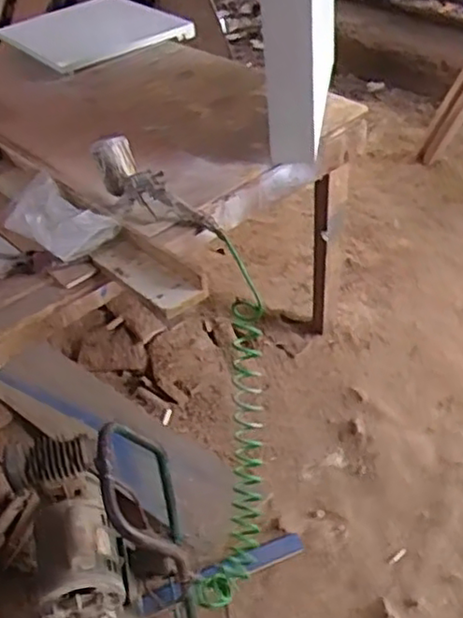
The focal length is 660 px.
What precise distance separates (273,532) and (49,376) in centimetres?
82.4

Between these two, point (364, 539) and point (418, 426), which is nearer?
point (364, 539)

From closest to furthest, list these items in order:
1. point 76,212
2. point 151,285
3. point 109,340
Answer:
point 151,285
point 76,212
point 109,340

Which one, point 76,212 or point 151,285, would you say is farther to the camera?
point 76,212

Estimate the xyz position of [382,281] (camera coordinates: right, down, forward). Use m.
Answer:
(0.520, -0.091, 2.335)

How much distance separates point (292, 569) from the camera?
1.625m

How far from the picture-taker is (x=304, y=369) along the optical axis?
210.1 centimetres

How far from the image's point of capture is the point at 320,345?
2093 millimetres

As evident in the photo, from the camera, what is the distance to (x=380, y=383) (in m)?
1.979

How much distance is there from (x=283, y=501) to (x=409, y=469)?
13.91 inches

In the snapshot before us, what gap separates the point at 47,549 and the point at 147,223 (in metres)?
0.651

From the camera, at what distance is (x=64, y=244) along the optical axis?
1.188 meters

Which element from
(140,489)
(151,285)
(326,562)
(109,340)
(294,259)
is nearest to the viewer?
(151,285)

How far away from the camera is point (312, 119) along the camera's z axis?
54.69 inches

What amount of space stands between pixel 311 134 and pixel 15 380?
115.6 cm

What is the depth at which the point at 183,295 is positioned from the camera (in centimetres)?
113.0

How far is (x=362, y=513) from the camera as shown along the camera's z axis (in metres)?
1.737

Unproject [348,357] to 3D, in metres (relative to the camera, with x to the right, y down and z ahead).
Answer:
(0.364, 0.153, 2.081)

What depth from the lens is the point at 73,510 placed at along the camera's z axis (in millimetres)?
1238

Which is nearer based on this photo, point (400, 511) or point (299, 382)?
point (400, 511)

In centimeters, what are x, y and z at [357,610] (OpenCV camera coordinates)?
(29.9, 71.3, 153.8)

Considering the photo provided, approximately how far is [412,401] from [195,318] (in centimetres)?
71.5

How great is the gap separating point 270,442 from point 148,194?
0.925 meters
